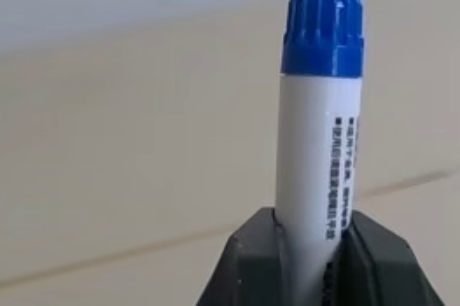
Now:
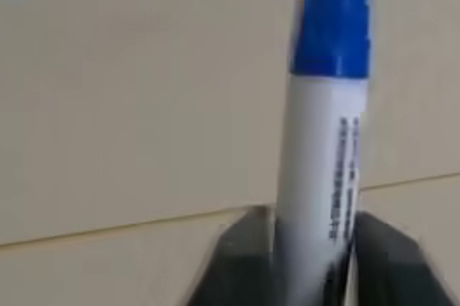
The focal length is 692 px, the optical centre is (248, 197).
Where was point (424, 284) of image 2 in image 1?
on the gripper
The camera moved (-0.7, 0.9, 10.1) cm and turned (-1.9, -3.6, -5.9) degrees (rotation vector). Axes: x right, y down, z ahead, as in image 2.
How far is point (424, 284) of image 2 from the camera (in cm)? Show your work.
In image 1: it moves with the camera, so can't triangulate
Depth ≈ 10.3 cm
